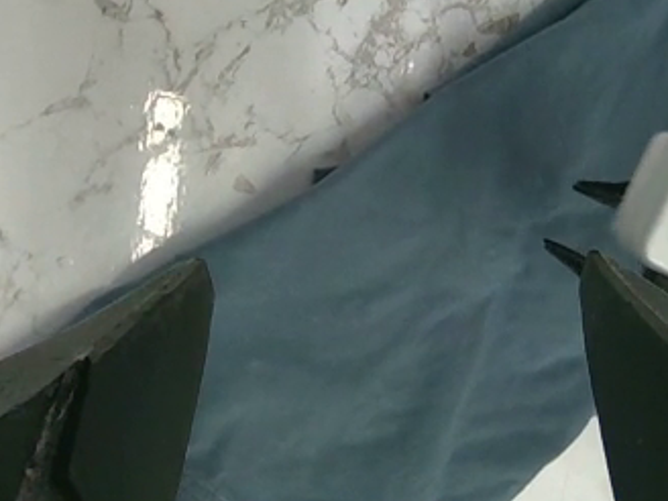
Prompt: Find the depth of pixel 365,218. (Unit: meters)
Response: 0.347

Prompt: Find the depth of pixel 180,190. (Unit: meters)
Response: 0.320

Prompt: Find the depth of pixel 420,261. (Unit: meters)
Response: 0.370

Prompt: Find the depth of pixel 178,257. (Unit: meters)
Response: 0.328

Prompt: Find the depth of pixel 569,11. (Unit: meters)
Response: 0.389

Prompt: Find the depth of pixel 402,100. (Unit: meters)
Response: 0.359

